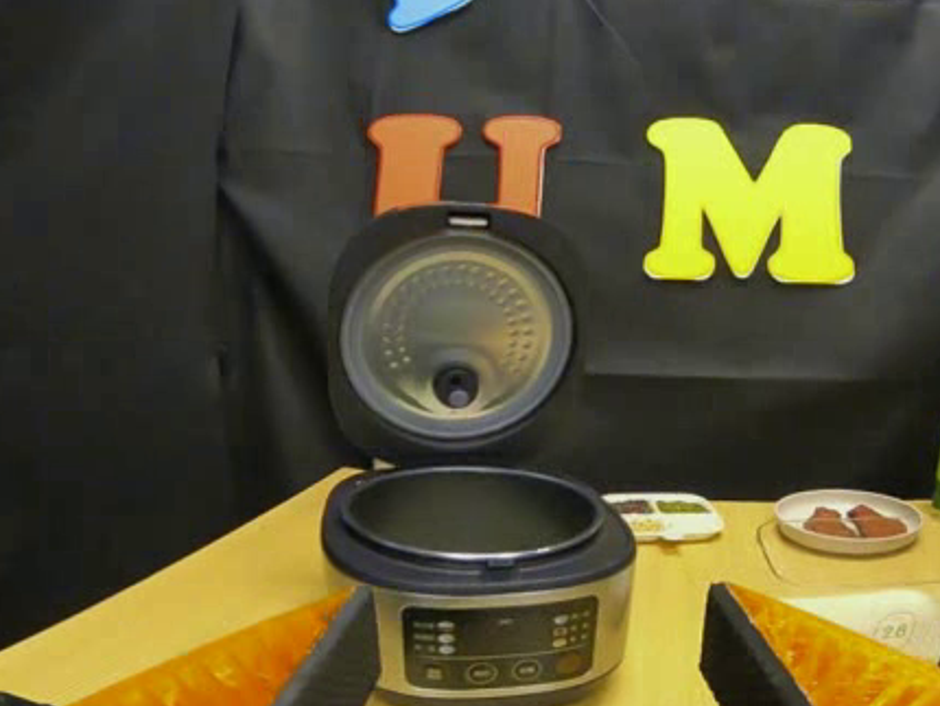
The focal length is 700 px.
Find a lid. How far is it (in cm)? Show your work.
Location: (451, 291)
Opposite edges: (331, 331), (573, 331)
Span in pixels = 573 - 331 = 242 px
Physical span ≈ 19.2 cm
Depth = focal length * physical span / span in pixels = 700 * 19.2 / 242 = 55.5 cm
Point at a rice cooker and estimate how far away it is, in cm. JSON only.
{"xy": [490, 554], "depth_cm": 40.5}
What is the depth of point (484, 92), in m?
1.115
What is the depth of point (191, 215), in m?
1.016
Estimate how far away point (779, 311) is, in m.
1.034
